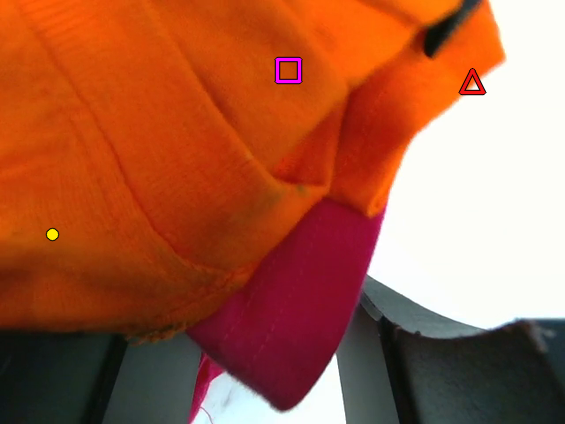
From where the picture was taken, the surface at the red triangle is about 0.080 metres away.
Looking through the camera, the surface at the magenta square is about 0.053 metres away.
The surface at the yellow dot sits 0.043 metres from the camera.
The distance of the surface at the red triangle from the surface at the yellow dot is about 0.089 metres.
